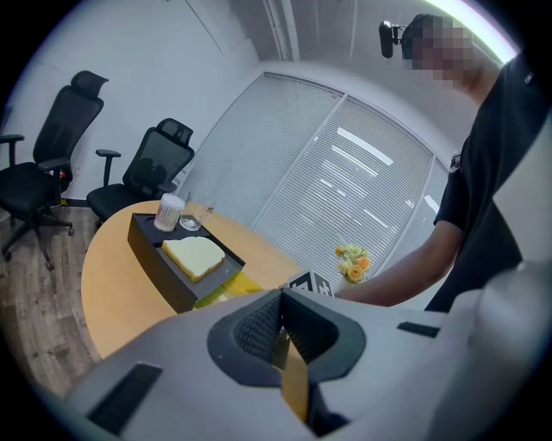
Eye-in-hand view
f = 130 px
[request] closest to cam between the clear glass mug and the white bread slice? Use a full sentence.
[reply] Between the clear glass mug and the white bread slice, the one more in the foreground is the white bread slice.
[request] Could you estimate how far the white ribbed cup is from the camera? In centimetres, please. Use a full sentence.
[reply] The camera's distance to the white ribbed cup comes out to 24.0 centimetres.
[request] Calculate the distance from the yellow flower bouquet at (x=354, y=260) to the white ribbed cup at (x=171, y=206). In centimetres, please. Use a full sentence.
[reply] A string stretched from the yellow flower bouquet at (x=354, y=260) to the white ribbed cup at (x=171, y=206) would measure 48.4 centimetres.
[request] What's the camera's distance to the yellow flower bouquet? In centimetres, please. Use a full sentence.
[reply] From the viewpoint of this photo, the yellow flower bouquet is 33.3 centimetres away.
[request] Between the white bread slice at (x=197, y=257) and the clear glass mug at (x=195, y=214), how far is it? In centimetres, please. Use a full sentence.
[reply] Going straight from the clear glass mug at (x=195, y=214) to the white bread slice at (x=197, y=257) covers 13.1 centimetres.
